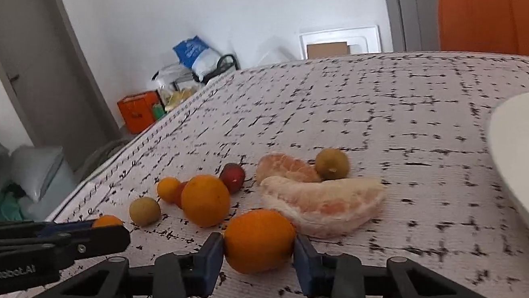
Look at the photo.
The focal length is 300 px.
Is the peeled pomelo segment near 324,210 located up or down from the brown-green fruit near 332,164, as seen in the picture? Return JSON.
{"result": "down"}

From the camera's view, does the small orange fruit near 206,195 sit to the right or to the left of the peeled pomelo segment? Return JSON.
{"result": "left"}

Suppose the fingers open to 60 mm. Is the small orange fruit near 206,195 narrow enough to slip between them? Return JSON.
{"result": true}

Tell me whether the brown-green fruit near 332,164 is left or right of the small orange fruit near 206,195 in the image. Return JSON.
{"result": "right"}

